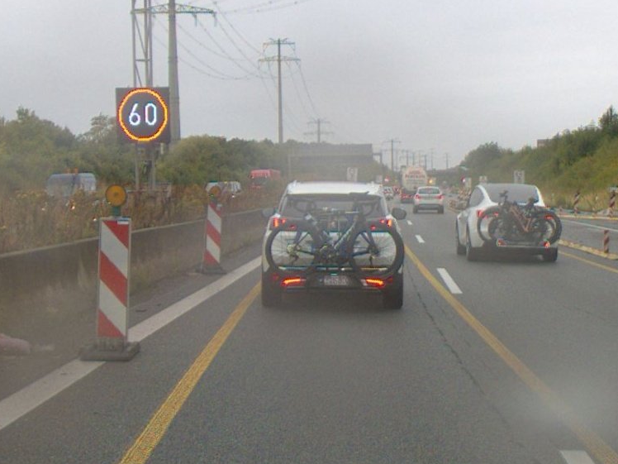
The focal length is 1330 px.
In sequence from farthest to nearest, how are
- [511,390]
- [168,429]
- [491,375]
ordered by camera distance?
1. [491,375]
2. [511,390]
3. [168,429]

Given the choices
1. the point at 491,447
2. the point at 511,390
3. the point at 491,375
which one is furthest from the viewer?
the point at 491,375

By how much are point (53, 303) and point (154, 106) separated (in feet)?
44.6

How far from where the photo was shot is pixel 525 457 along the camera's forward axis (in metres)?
7.66

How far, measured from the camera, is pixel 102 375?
10699mm

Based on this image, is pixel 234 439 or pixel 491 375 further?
pixel 491 375

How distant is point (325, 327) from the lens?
14.9 meters

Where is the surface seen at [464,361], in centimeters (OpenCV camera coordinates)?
(139, 110, 1192)

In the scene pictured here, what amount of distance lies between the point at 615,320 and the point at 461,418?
23.2ft

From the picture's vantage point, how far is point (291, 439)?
823cm

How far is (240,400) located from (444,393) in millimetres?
1529

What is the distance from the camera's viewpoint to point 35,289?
14082 mm

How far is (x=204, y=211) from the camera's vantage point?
2832 centimetres

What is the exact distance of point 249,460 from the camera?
757 centimetres

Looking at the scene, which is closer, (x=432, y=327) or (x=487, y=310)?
(x=432, y=327)

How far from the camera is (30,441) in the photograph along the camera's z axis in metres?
8.04

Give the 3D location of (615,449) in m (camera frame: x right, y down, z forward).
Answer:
(1.82, 1.23, 7.94)

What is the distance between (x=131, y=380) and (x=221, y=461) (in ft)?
10.6

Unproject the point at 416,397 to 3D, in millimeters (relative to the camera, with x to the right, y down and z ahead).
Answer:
(799, 1165, 9889)

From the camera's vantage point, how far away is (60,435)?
27.2 ft

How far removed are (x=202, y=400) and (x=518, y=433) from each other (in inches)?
95.1

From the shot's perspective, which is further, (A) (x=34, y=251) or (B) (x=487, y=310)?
(B) (x=487, y=310)

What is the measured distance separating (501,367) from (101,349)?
3.57 meters
